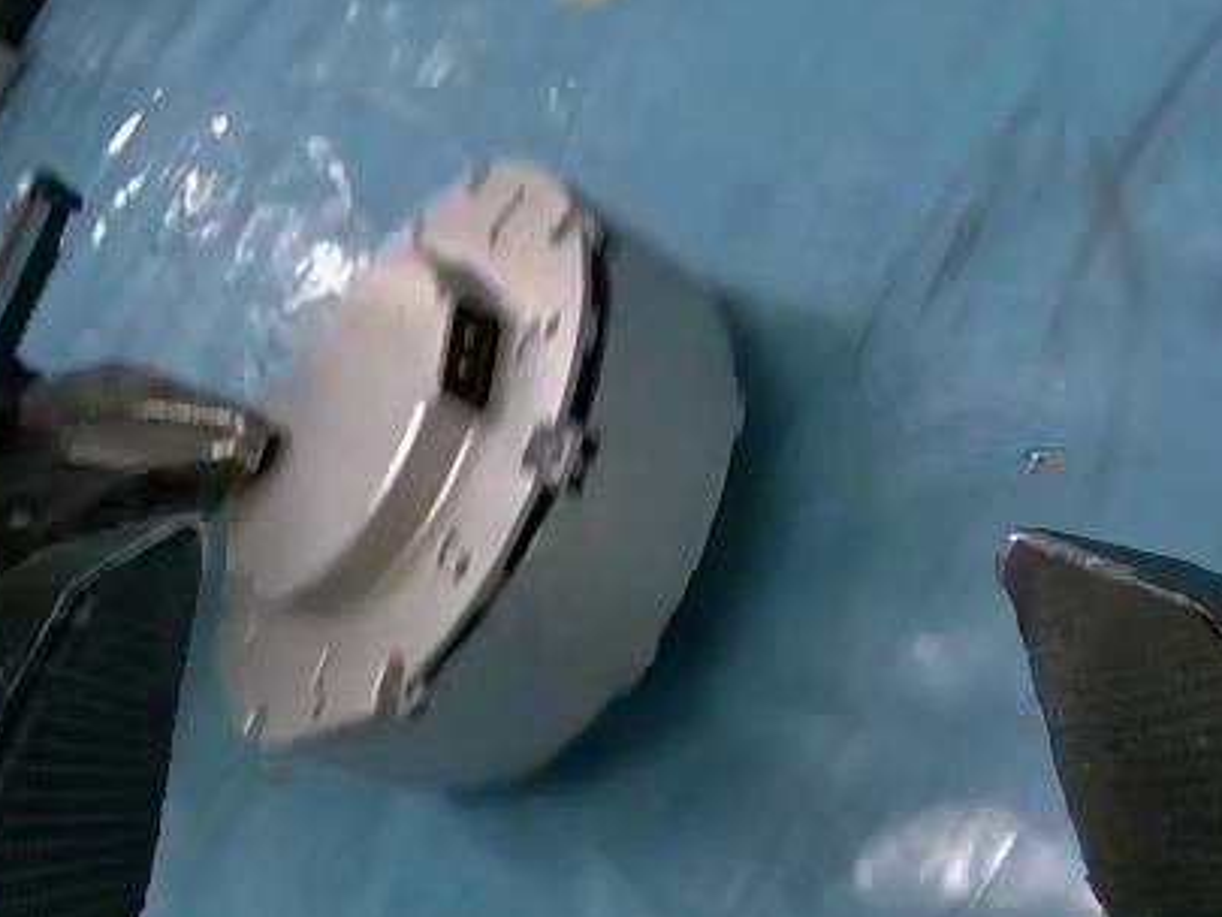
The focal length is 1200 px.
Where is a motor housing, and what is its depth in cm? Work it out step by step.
Position in the image: (620, 496)
Opposite edges: (354, 770), (604, 218)
Apparent size = √((604 − 354)² + (770 − 218)²) = 606 px
Physical size ≈ 8.3 cm
Depth = focal length × physical size / apparent size = 1200 × 8.3 / 606 = 16.4 cm
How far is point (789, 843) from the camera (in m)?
0.146
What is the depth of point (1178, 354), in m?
0.136
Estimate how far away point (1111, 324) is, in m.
0.144
